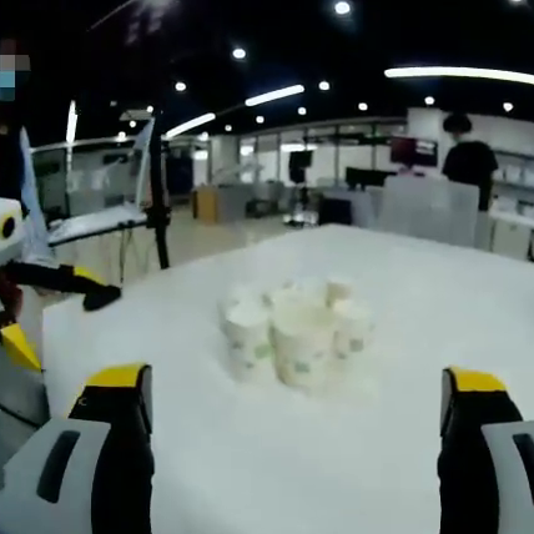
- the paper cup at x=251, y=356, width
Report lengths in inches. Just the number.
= 1.8
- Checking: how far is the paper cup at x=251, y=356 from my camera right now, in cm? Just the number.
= 28.0
